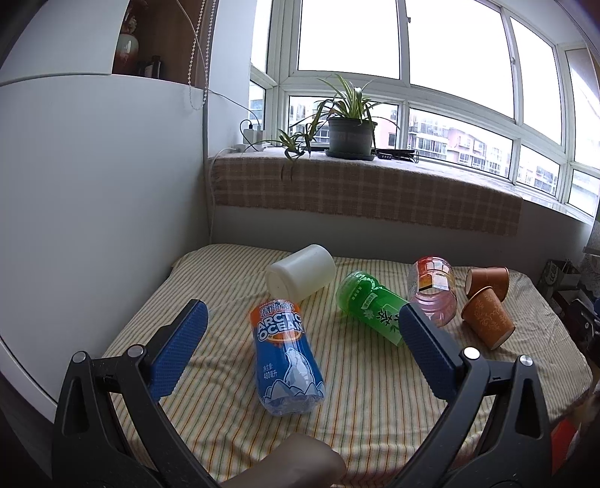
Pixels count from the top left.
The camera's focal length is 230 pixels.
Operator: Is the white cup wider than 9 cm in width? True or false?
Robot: false
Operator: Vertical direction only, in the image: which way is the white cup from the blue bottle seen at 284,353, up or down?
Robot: up
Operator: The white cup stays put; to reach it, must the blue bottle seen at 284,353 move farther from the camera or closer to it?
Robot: farther
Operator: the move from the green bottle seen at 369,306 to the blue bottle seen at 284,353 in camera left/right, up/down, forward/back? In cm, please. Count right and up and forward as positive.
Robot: [-10.3, -1.9, -8.3]
